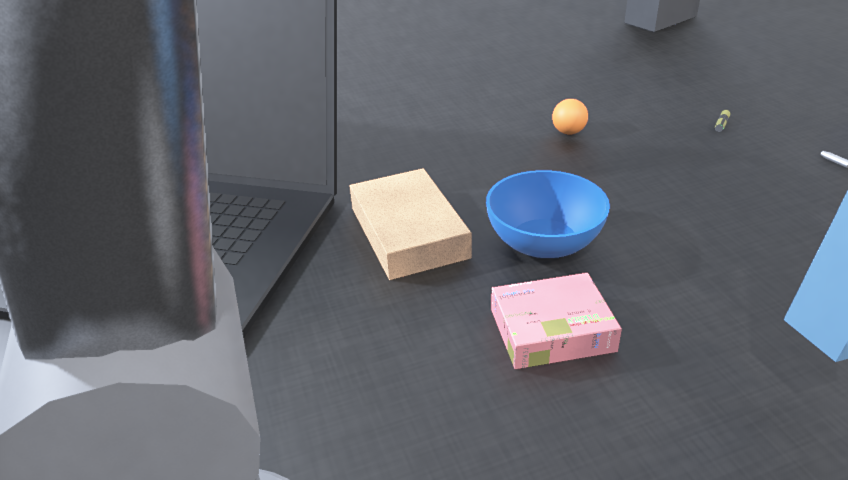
**Question:** I'm curious how wide the box @ (x=410, y=223) is. (in cm) Leave out the unit.
**Answer:** 8.9

**Question:** Before I do anything, I need to know how wide the ball is. (in cm) Leave out the unit.
**Answer:** 4.0

**Question:** Estimate the camera's range to the bowl. (in cm) Leave out the unit.
**Answer:** 67.8

